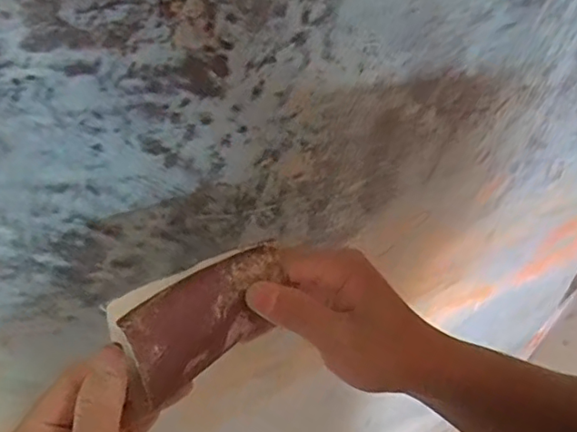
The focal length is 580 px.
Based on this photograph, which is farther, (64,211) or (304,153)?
(304,153)

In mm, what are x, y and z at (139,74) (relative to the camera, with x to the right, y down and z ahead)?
(-77, -73, 299)

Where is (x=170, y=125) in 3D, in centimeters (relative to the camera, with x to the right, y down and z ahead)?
(-6.9, -5.3, 33.5)

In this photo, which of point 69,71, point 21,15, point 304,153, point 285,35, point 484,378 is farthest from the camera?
point 304,153

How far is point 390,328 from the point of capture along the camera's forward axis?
0.342 meters

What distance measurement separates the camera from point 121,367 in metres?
0.288

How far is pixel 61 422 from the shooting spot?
0.947 ft

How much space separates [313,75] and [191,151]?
9.1cm

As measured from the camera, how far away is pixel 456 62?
0.429 meters

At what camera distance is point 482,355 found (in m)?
0.382

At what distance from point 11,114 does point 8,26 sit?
0.150 feet

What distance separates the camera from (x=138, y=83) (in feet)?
0.995

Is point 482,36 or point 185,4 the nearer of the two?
point 185,4

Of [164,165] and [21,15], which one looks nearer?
[21,15]

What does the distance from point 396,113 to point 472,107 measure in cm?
8.5

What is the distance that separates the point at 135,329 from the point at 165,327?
0.053 feet

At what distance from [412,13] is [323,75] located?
0.227 ft

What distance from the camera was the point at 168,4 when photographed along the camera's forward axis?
0.922ft

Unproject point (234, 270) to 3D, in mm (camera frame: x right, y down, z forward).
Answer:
(-30, 30, 323)

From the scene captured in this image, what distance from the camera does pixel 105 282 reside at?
1.311ft

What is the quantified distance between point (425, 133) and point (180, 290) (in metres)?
0.263

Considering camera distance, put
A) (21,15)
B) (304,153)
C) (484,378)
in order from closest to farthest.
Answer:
(21,15) → (484,378) → (304,153)

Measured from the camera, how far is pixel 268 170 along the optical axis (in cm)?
40.7
